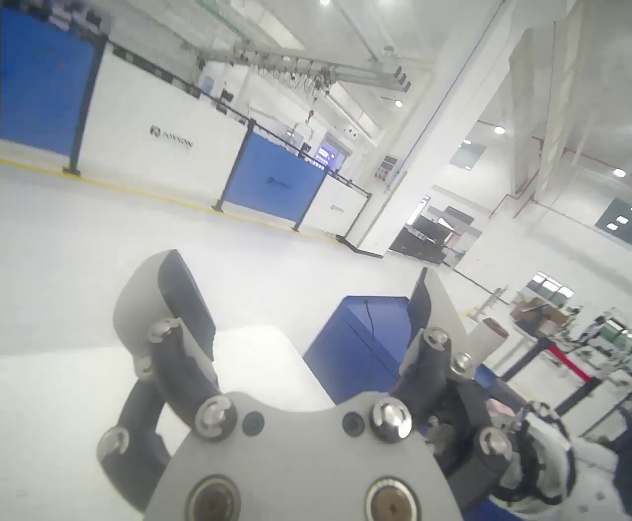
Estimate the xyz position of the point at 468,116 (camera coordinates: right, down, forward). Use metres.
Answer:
(2.949, -2.631, 4.113)

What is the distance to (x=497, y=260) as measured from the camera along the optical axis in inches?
272.56

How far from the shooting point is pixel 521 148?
6.00 meters

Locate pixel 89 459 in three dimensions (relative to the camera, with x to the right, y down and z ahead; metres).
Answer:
(-0.259, 0.236, 0.250)

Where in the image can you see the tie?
[372,327]

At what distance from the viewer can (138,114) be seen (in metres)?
2.09

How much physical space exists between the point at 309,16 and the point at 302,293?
5766 millimetres

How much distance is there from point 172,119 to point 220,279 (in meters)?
1.73

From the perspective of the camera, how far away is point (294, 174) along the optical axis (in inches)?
133.87

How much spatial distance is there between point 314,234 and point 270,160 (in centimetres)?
176.7

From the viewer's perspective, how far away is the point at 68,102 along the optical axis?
1745 millimetres

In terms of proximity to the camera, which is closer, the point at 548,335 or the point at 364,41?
the point at 548,335

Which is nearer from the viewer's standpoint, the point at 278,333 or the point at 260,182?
the point at 278,333

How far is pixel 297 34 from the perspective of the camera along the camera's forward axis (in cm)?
509.9

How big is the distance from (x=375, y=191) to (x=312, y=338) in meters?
3.59

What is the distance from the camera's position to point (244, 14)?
16.372 feet

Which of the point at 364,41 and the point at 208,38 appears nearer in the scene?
the point at 364,41

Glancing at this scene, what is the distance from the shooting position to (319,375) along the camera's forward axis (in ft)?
2.09
